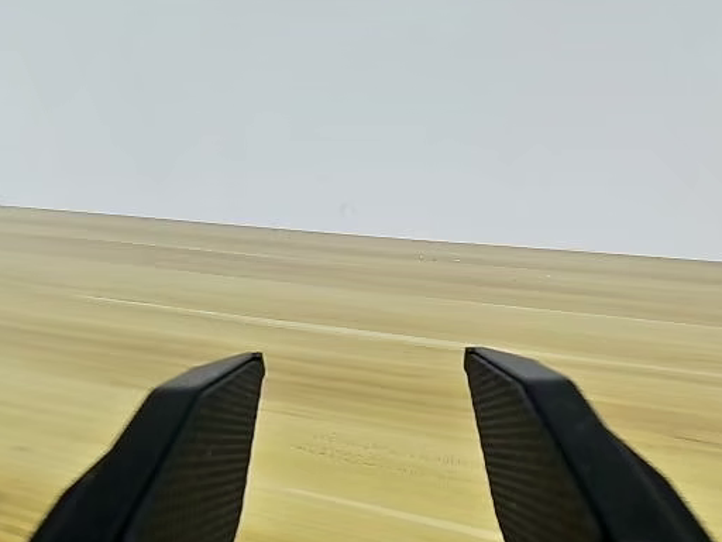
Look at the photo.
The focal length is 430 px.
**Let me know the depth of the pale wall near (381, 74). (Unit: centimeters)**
55.0 centimeters.

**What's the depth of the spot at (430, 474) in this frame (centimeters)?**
19.1 centimeters.

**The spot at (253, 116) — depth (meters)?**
0.619 meters.

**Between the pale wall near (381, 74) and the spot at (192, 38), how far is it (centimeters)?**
26.0 centimeters.

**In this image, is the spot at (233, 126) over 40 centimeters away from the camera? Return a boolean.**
True

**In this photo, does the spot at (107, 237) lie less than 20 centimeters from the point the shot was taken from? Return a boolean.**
False

